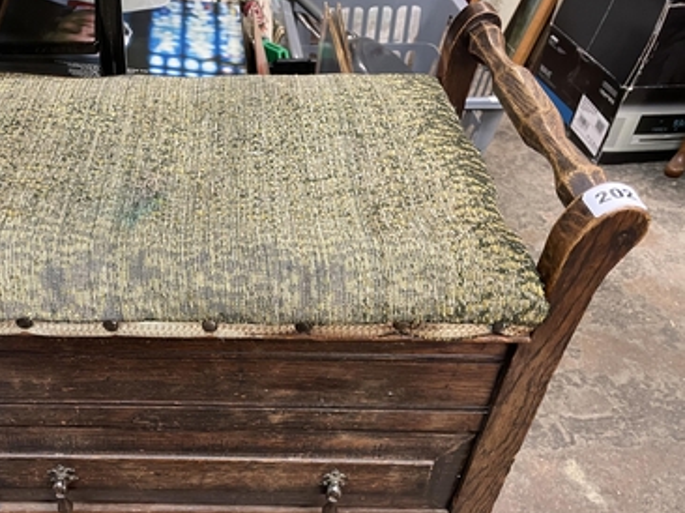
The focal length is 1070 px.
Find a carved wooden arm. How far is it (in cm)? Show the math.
Position in the image: (513, 96)
Endpoints: (453, 23), (588, 188)
Size in pixels = sqrt((588 - 453)^2 + (188 - 23)^2) = 213 px
True size: about 19.5 cm
Depth = focal length * true size / size in pixels = 1070 * 19.5 / 213 = 98.0 cm
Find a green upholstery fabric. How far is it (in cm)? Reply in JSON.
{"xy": [201, 210], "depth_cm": 90.4}
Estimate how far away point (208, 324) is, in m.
0.855
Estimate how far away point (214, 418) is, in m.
0.968
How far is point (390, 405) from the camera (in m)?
0.946
